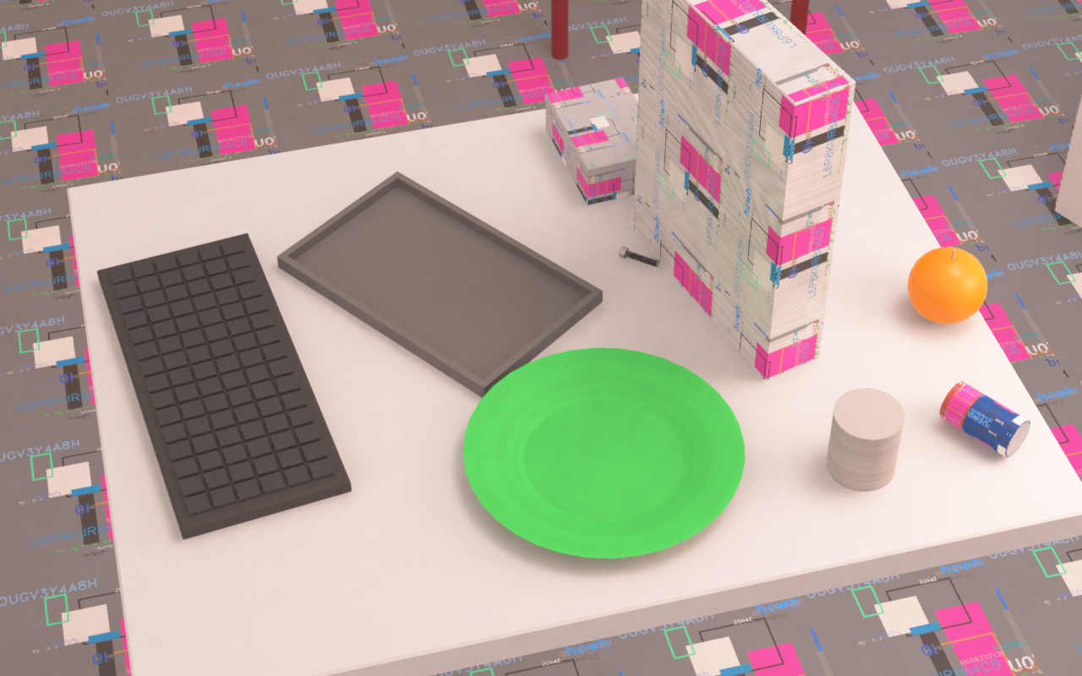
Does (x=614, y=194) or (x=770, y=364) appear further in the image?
(x=614, y=194)

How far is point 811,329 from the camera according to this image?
5.073 feet

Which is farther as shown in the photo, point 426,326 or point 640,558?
point 426,326

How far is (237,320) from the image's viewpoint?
5.214 feet

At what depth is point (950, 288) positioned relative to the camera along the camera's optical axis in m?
1.56

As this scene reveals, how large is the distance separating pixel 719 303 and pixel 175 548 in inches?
18.63

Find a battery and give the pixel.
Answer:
[985, 419]

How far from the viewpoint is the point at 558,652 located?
235.8 cm

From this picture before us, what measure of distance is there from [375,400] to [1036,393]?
136.6cm

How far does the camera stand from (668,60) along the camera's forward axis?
59.54 inches

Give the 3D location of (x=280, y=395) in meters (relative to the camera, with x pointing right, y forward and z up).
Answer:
(-0.204, 1.534, -0.045)

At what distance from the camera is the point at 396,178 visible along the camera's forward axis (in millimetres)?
1720

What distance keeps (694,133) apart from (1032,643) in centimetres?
110.3

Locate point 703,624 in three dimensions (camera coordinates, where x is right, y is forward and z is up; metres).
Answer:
(0.198, 2.386, -0.349)

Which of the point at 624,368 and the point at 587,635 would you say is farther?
the point at 624,368

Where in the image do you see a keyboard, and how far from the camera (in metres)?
(221, 386), 1.537 metres

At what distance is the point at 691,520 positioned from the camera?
1.44 m

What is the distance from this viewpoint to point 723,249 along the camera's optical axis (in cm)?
154.4

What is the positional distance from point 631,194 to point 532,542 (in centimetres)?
41.1
